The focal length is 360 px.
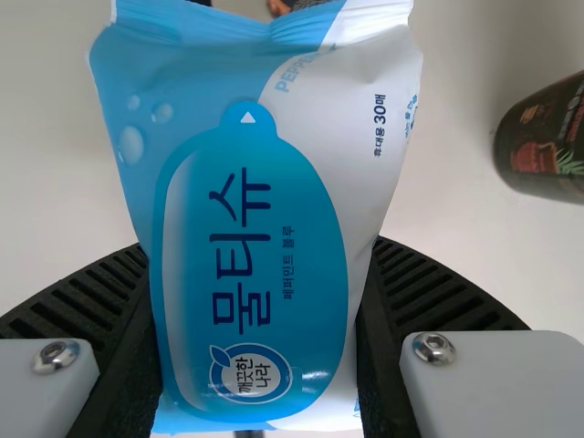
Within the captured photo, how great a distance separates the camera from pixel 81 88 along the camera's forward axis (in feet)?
0.63

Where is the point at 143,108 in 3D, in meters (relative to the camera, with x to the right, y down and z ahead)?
(-0.031, -0.023, 0.075)

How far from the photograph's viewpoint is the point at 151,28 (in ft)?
0.27

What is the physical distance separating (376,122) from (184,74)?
42 millimetres

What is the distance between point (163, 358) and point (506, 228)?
0.719ft

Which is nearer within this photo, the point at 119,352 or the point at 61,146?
the point at 119,352

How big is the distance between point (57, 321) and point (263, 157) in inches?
2.19

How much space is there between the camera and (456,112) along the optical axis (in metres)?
0.21

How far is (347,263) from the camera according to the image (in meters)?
0.08

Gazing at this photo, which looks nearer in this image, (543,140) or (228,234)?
(228,234)

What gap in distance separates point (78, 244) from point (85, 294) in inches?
5.53

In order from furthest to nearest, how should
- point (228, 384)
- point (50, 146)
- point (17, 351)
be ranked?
point (50, 146) > point (228, 384) > point (17, 351)

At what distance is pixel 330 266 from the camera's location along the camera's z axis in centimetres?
8.1

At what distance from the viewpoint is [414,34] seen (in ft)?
0.67

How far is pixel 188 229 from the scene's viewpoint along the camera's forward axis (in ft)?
0.25

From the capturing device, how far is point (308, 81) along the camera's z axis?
0.07 metres

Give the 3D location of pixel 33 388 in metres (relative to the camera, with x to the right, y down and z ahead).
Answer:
(-0.040, 0.026, 0.055)

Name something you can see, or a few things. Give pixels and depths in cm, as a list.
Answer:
- wet wipes pack (228,138): 7.4 cm
